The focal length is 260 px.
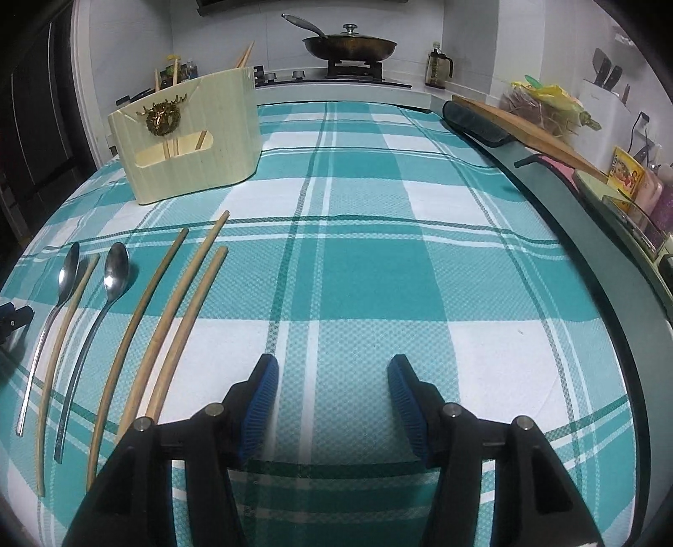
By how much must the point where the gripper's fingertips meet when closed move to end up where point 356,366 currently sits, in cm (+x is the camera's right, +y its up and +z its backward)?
(1.1, -0.1, 0.4)

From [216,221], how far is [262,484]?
0.192 m

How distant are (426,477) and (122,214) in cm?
38.0

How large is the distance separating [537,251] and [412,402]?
20.7 cm

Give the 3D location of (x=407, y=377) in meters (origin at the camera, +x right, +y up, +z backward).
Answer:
(0.031, -0.035, -0.099)

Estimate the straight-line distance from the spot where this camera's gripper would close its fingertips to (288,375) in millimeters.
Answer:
24

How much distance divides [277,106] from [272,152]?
35.3 centimetres

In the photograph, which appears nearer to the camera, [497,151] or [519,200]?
[519,200]

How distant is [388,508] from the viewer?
0.263 ft

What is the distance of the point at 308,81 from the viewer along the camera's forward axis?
0.567 meters

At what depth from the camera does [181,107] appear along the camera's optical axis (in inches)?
6.56

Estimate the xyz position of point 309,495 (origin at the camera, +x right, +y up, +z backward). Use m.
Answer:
(-0.010, -0.088, -0.085)

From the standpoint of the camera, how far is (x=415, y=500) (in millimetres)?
82

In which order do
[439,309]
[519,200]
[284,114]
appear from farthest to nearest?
1. [284,114]
2. [519,200]
3. [439,309]

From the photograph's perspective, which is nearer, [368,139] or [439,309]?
[439,309]

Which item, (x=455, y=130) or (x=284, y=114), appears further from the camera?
(x=284, y=114)

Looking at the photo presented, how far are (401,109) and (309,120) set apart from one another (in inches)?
10.91

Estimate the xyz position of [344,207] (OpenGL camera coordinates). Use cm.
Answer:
(1.0, 7.2, -21.3)

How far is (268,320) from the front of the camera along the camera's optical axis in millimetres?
143

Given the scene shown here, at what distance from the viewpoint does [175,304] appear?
146mm

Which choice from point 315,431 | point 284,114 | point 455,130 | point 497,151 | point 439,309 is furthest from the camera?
point 284,114

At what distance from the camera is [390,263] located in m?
0.170

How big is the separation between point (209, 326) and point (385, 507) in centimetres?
13.3

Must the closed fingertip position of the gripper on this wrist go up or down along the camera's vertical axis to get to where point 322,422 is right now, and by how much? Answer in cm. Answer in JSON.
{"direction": "down", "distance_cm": 2.4}

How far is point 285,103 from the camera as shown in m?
0.532

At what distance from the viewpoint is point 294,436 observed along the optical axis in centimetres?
10.3

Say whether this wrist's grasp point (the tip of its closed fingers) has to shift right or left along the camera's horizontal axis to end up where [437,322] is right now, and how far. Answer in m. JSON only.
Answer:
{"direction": "right", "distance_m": 0.060}
